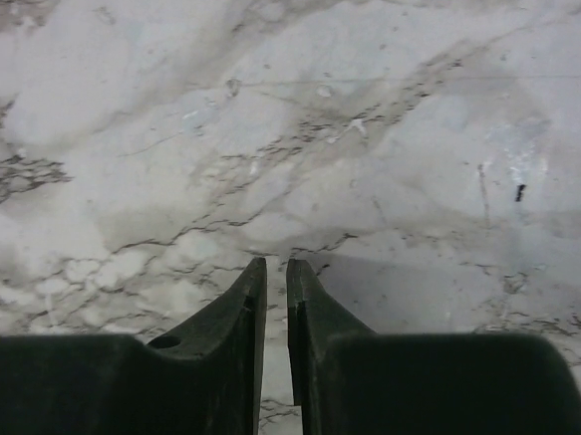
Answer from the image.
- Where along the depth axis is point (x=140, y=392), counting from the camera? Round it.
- 0.03 m
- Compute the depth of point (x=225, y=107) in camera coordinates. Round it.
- 0.17 m
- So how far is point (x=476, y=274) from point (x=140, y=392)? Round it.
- 0.14 m
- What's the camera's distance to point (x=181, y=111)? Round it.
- 0.18 m
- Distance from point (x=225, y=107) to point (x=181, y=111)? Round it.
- 0.02 m
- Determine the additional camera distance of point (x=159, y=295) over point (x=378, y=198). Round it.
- 0.04 m
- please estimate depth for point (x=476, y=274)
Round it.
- 0.14 m
